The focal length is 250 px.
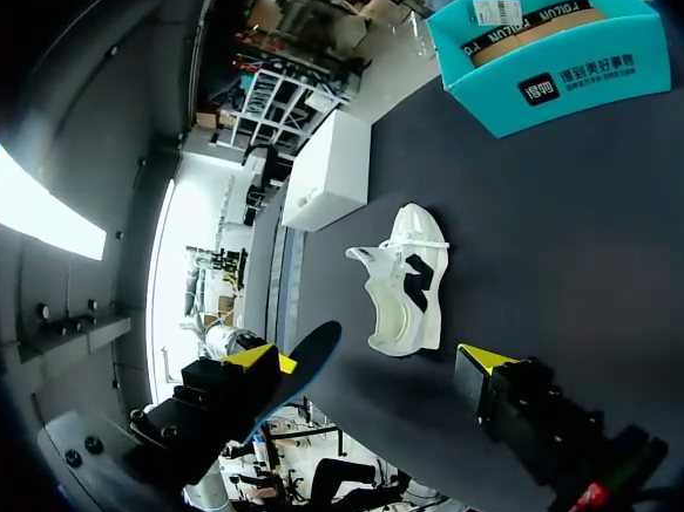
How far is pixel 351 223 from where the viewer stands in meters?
0.753

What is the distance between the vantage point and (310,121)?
3.994 m

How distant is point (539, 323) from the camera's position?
250 mm

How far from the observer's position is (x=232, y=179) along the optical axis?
3945mm

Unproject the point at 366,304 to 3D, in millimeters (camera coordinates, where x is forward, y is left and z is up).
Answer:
(616, -62, -122)

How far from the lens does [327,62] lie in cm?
285.8

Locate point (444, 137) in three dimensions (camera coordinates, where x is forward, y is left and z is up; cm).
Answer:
(46.3, -21.8, 26.3)

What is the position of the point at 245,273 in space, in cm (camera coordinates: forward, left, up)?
(381.2, 157.7, -28.0)

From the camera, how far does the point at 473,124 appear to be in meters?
0.394

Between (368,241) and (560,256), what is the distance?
473mm

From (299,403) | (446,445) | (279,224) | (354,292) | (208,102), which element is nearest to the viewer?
(446,445)

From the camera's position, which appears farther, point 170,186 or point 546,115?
point 170,186

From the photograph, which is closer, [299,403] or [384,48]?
[299,403]

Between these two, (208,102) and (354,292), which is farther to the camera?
(208,102)

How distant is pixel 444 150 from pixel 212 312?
14.895ft

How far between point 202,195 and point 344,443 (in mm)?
4637

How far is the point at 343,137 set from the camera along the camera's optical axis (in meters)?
0.671

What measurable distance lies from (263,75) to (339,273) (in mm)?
3330

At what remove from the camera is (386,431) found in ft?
1.509

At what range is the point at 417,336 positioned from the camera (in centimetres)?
38.1

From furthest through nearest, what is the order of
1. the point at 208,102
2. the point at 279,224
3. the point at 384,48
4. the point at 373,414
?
1. the point at 208,102
2. the point at 384,48
3. the point at 279,224
4. the point at 373,414

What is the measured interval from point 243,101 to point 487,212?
409.4cm

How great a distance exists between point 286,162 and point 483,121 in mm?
4169
